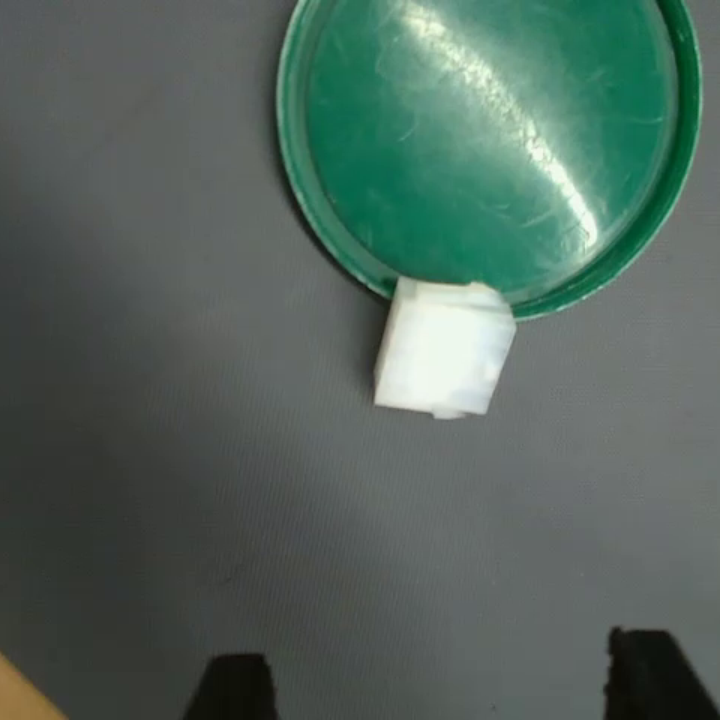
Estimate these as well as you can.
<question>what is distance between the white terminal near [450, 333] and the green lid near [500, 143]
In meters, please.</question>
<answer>0.042</answer>
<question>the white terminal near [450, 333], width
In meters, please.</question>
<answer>0.026</answer>
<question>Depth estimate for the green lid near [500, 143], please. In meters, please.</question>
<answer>0.192</answer>
